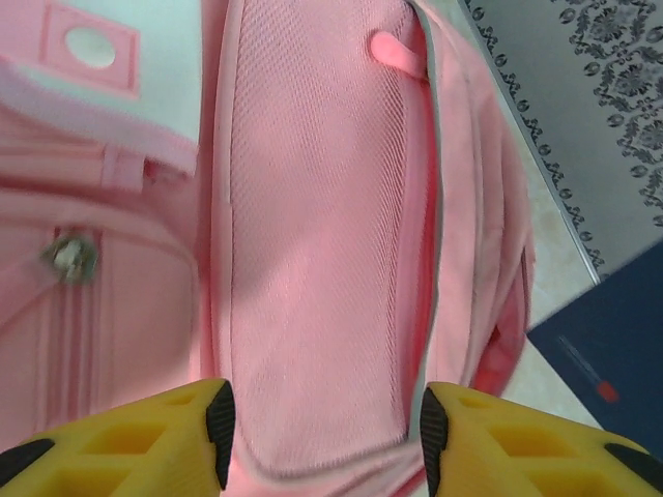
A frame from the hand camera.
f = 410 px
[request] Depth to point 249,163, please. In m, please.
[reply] 0.144 metres
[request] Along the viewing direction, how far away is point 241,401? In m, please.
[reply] 0.140 metres
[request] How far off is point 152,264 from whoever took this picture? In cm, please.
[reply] 11.7 centimetres
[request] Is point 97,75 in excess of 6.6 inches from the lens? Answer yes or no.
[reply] no
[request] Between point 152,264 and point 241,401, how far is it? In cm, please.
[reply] 5.7 centimetres
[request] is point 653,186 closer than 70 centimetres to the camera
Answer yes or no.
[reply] yes
